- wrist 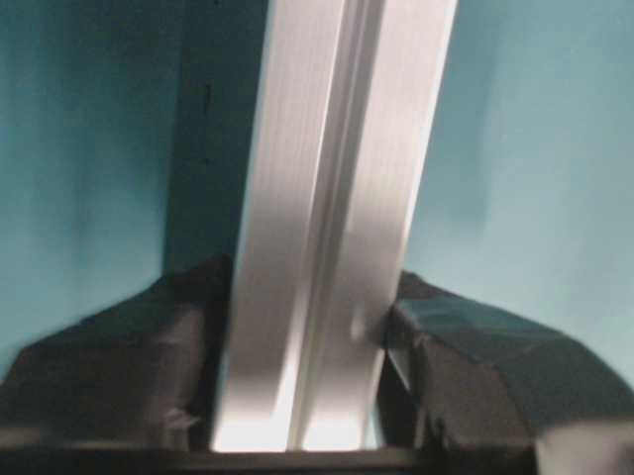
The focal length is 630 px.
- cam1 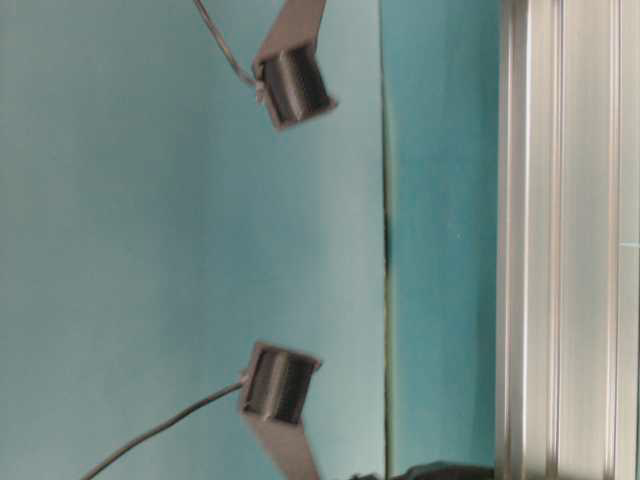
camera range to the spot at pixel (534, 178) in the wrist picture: 169 mm
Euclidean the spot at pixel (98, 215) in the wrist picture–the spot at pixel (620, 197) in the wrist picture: 139 mm
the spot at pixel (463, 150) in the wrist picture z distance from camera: 166 mm
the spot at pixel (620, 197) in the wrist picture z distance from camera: 172 mm
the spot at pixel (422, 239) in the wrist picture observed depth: 172 mm
